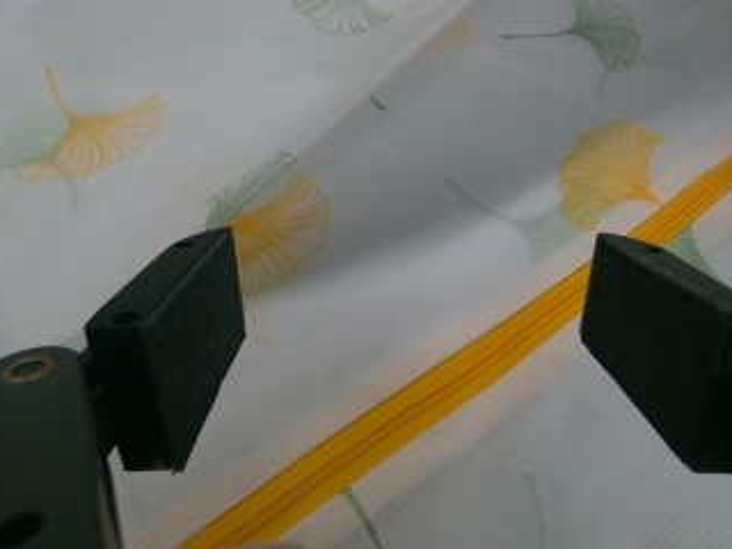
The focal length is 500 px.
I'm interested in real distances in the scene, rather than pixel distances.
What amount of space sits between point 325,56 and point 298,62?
0.042ft

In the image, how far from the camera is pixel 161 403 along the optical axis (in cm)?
7.6

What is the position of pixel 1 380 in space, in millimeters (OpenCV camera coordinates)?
(-51, 15, 71)

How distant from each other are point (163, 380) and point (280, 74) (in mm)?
172

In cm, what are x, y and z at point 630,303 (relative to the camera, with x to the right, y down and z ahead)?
(4.5, 0.5, 8.4)

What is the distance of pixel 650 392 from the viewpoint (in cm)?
8.0

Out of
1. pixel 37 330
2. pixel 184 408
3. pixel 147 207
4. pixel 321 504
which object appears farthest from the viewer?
pixel 147 207

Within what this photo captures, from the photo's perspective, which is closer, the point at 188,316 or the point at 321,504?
the point at 188,316

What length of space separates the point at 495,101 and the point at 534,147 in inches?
1.12

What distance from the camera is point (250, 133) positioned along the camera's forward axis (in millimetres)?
196

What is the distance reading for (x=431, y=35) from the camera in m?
0.225

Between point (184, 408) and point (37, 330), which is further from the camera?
point (37, 330)

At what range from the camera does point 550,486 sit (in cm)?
12.3

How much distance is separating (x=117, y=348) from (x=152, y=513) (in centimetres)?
7.0

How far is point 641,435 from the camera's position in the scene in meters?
0.129

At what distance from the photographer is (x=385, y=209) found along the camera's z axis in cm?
17.2

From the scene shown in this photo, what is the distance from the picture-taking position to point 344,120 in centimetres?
19.7

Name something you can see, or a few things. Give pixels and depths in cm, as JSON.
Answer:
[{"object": "zip", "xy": [490, 355], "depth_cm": 14.2}, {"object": "cloth", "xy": [410, 229], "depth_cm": 16.7}]
